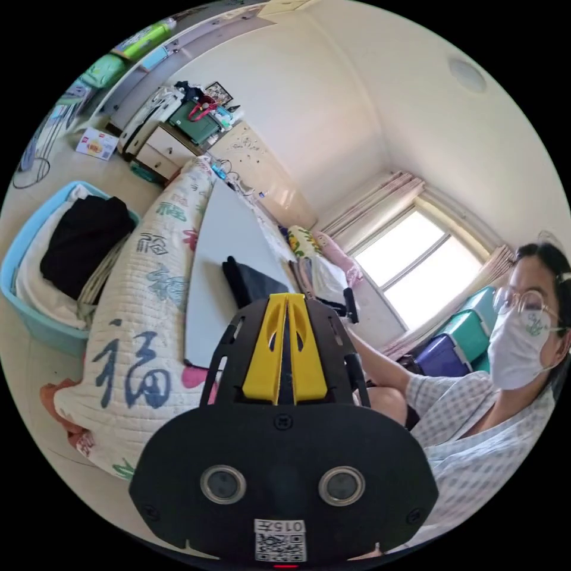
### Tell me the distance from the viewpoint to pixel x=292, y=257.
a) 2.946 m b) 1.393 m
b

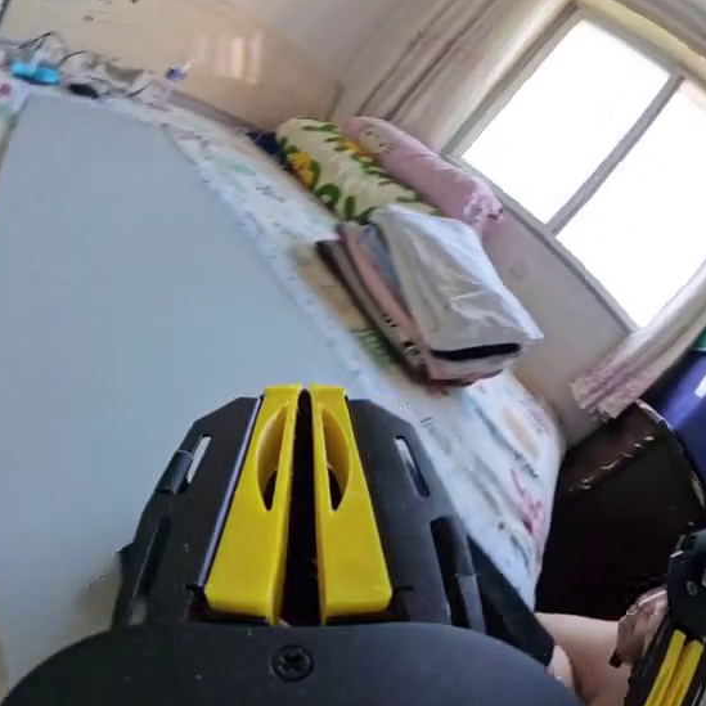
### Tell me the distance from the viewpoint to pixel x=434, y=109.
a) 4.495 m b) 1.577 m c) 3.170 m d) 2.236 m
b

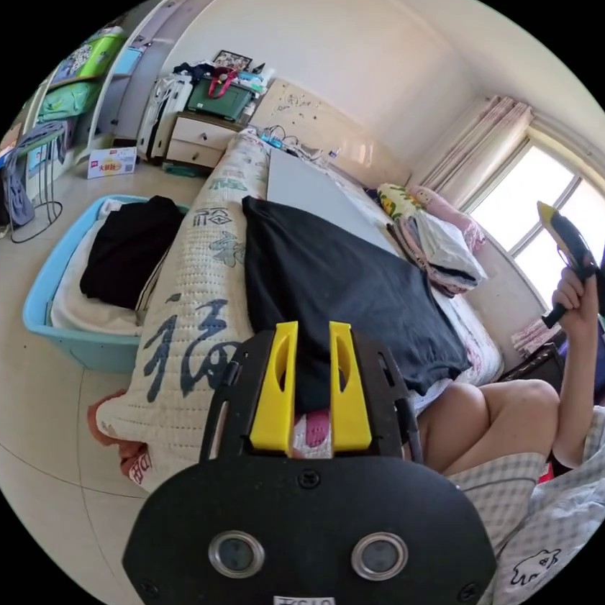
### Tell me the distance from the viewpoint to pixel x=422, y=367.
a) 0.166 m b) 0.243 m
b

